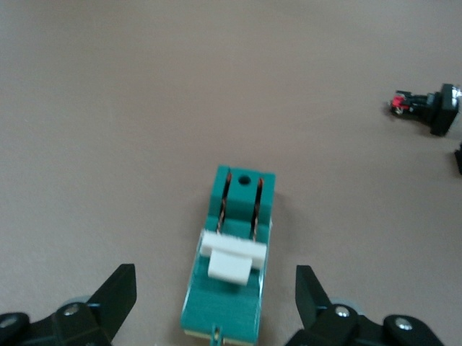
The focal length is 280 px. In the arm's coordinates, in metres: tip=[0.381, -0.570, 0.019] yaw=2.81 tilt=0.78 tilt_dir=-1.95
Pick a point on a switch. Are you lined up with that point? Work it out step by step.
Switch: pixel (232, 289)
Spot straight below the gripper: (215, 281)
Error right in the image ~ 0.010 m
Error up in the image ~ -0.005 m
Image right, in the arm's axes = (cos(yaw), sin(yaw)) = (cos(2.81), sin(2.81)) = (-0.946, 0.326)
Image up, in the arm's axes = (-sin(yaw), cos(yaw)) = (-0.326, -0.946)
Move = error right * image right + error up * image up = 0.010 * (-0.946, 0.326) + (-0.005) * (-0.326, -0.946) = (-0.008, 0.008) m
Target = tip + move = (0.381, -0.570) + (-0.008, 0.008) = (0.373, -0.562) m
Distance to move = sqrt((-0.008)**2 + 0.008**2) = 0.011 m
Lined up (within 0.02 m)? 0.011 < 0.02, so yes
